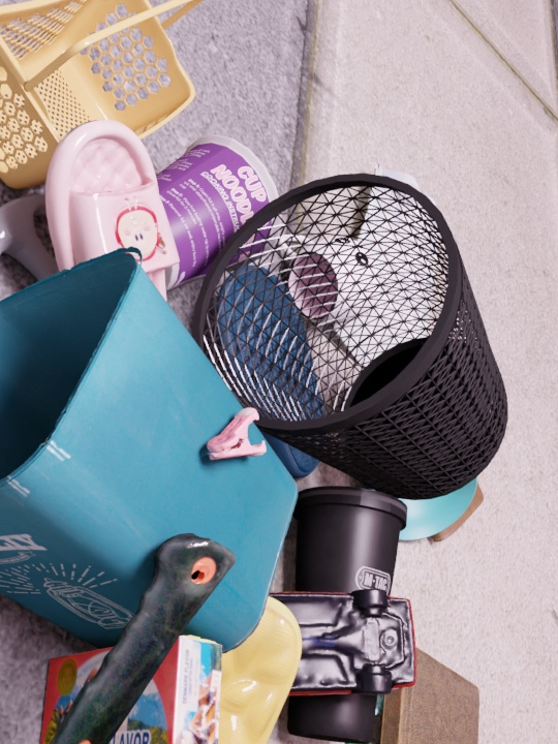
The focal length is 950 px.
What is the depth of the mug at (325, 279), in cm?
99.4
